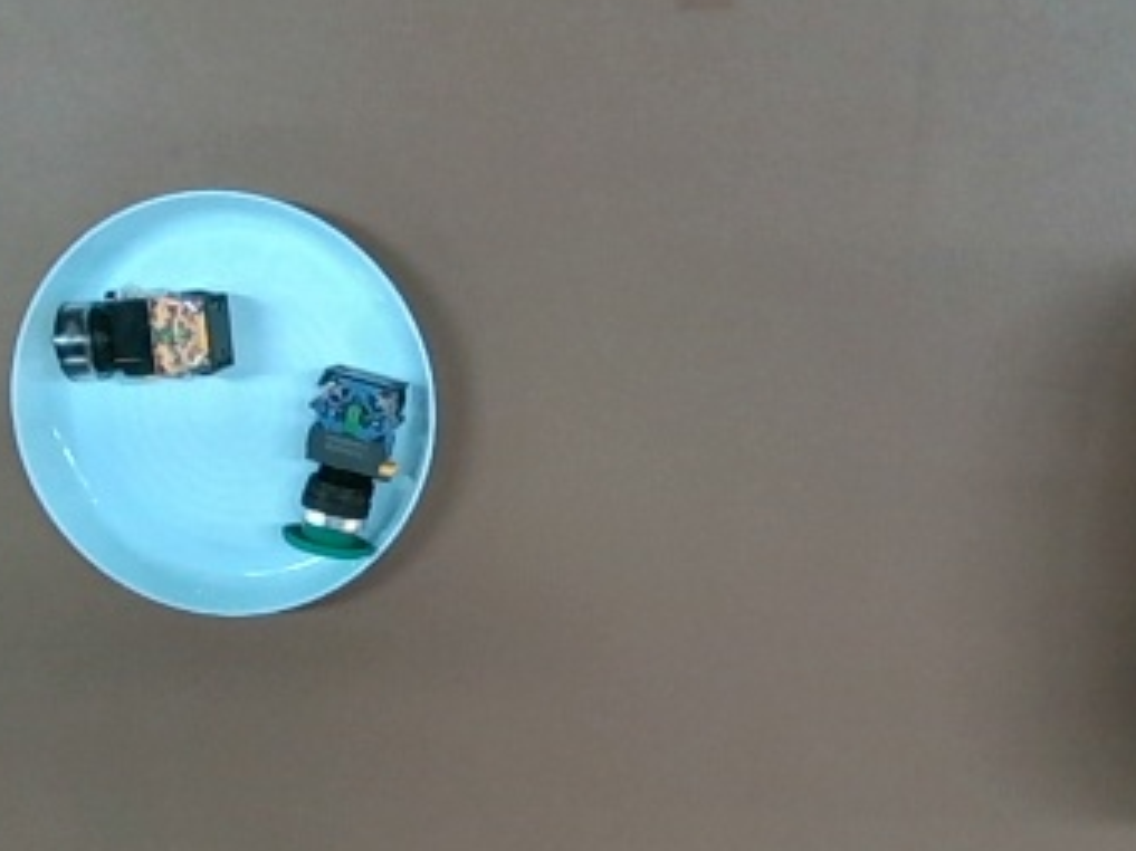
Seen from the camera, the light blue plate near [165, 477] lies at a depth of 57.8 centimetres.
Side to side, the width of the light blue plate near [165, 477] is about 18.4 centimetres.
